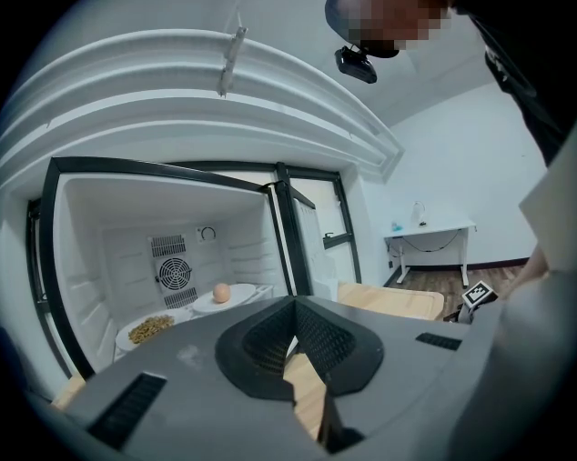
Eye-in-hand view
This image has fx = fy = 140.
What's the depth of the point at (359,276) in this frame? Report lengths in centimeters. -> 171.0 cm.
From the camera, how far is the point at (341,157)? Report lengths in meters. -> 1.390 m.
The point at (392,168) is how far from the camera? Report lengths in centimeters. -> 187.7 cm.
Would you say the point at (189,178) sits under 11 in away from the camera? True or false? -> True.
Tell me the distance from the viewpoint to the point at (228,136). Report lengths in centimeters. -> 77.2 cm.
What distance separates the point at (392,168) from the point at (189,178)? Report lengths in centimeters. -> 273.4 cm.
